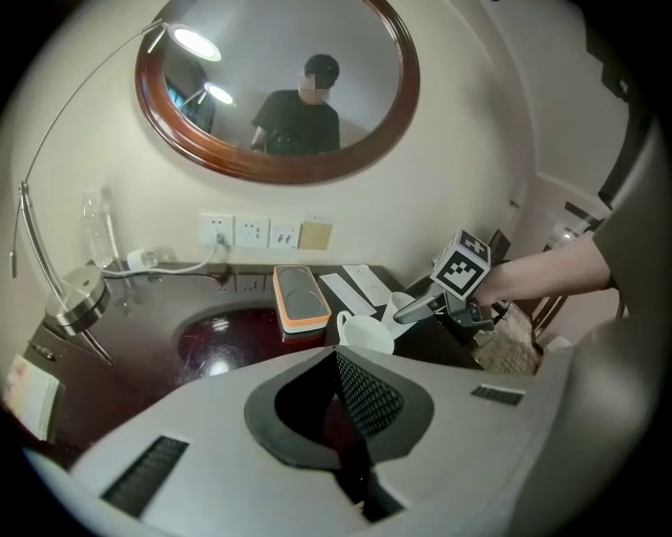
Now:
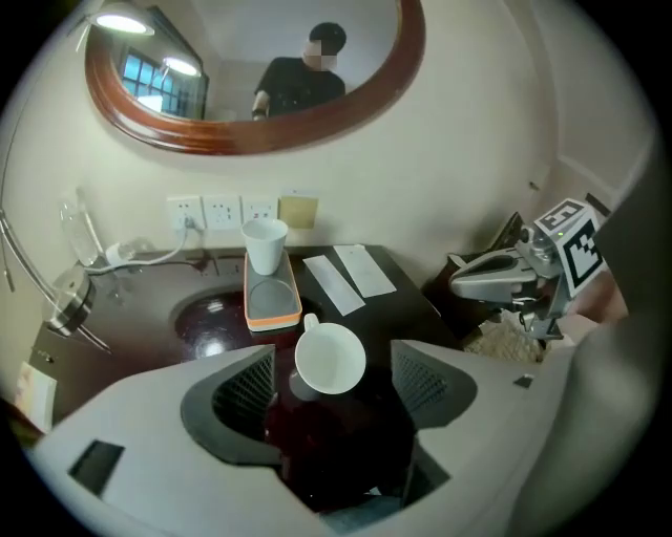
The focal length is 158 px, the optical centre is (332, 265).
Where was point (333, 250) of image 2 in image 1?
[343, 268]
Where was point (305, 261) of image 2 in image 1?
[321, 277]
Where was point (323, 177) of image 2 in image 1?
[337, 207]
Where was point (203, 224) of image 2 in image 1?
[231, 241]
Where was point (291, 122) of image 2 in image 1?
[317, 162]
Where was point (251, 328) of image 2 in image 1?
[287, 330]
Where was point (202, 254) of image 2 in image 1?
[224, 269]
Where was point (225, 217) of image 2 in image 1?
[253, 236]
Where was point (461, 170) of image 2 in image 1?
[445, 198]
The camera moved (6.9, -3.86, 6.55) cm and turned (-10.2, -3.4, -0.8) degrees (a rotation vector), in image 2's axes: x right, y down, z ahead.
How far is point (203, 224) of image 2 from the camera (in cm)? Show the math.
Same point in image 1: (231, 241)
Lens distortion: too large to triangulate
Depth ≈ 32.9 cm
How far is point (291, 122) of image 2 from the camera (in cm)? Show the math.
Same point in image 1: (317, 162)
Lens distortion: too large to triangulate
Depth ≈ 24.8 cm
